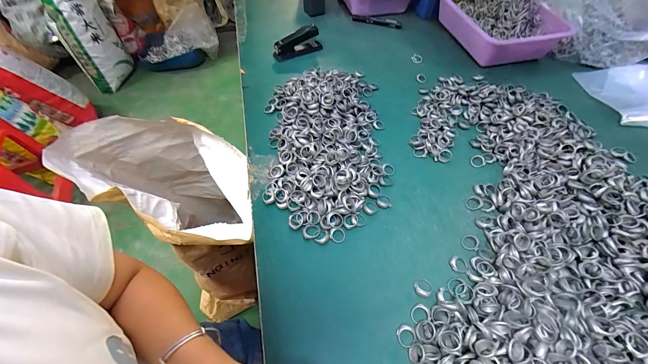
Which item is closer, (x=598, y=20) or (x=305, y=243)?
(x=305, y=243)

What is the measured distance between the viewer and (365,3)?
80.6 cm

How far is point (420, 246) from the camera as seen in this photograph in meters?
0.400

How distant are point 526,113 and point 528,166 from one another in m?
0.119

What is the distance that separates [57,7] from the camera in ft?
5.623

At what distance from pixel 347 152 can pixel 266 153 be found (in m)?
0.151

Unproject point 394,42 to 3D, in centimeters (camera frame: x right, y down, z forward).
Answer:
(18.5, -36.9, 73.6)

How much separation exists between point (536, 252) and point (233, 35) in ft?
8.246

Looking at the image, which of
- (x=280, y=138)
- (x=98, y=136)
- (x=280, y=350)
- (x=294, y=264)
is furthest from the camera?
(x=98, y=136)

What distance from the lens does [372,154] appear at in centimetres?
48.9

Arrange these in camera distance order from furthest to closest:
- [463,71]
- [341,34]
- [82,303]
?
[341,34] > [463,71] > [82,303]

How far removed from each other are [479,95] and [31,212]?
2.311 ft

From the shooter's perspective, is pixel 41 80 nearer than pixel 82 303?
No

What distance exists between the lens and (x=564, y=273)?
357 millimetres

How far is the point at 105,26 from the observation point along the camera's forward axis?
1861 millimetres

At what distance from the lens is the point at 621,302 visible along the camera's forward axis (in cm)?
33.9

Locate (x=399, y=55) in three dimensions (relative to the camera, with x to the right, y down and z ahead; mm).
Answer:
(188, -316, 699)

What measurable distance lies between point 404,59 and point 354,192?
444 mm

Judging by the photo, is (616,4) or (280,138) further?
(616,4)

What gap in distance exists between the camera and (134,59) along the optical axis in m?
2.063

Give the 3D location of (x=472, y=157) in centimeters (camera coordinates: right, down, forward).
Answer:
(26.4, -4.4, 49.9)

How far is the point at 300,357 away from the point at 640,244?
1.560ft

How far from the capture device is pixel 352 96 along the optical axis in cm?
57.3
